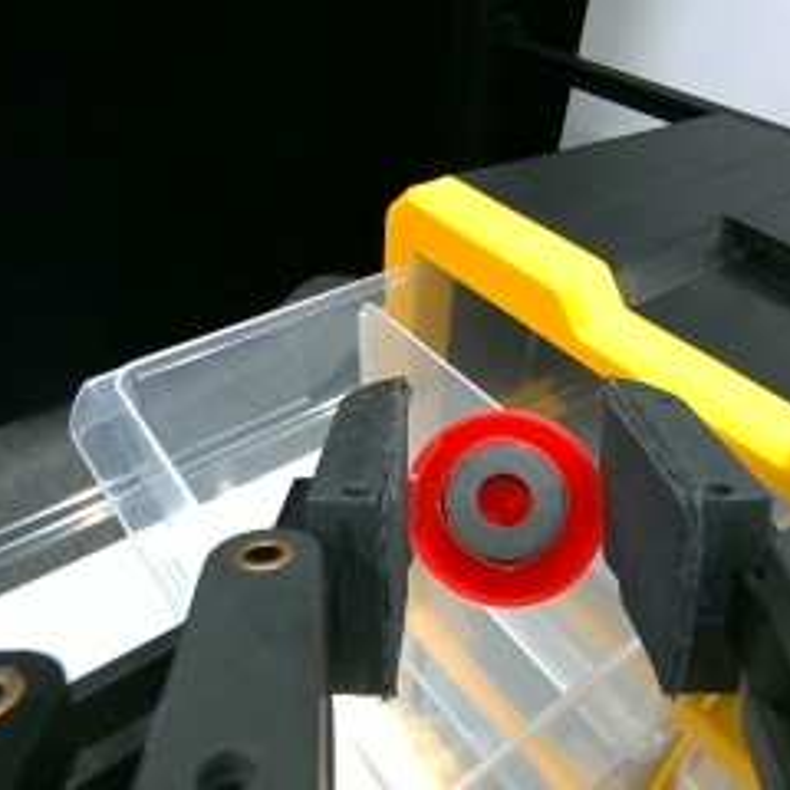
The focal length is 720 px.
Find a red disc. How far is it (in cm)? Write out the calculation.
Position in the image: (498, 584)
Edge pixels: (505, 413), (505, 604)
Apparent size = 604 - 413 = 191 px
Physical size ~ 2.9 cm
Depth = focal length * physical size / apparent size = 720 * 2.9 / 191 = 10.9 cm
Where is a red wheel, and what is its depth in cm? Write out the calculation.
Position in the image: (501, 482)
Edge pixels: (505, 413), (505, 604)
Apparent size = 604 - 413 = 191 px
Physical size ~ 2.9 cm
Depth = focal length * physical size / apparent size = 720 * 2.9 / 191 = 10.9 cm
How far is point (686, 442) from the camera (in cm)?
8.5
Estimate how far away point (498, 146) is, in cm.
133.8
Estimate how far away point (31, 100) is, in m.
1.069
